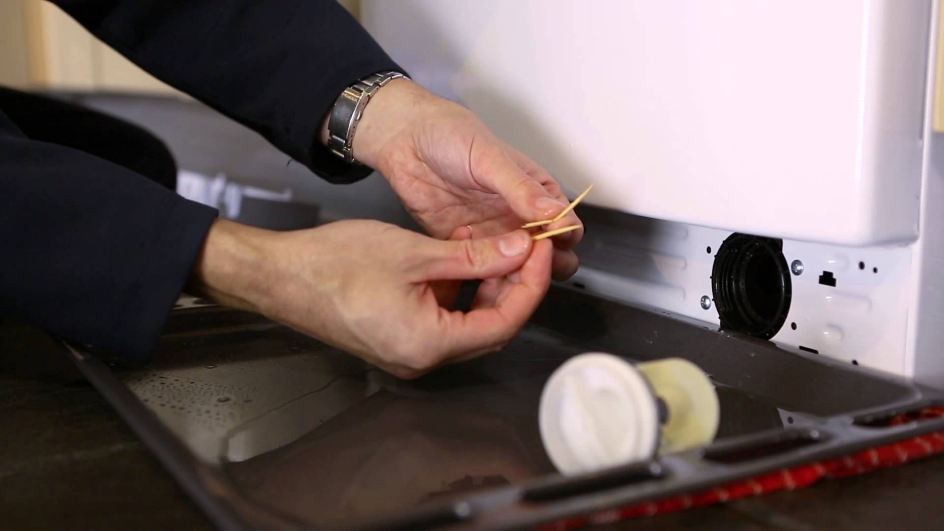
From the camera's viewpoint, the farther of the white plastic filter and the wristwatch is the wristwatch.
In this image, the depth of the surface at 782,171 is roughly 0.64 metres.
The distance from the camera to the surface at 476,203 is 0.78 metres.
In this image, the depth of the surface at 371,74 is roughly 0.81 metres.
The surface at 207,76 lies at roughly 0.84 metres from the camera.
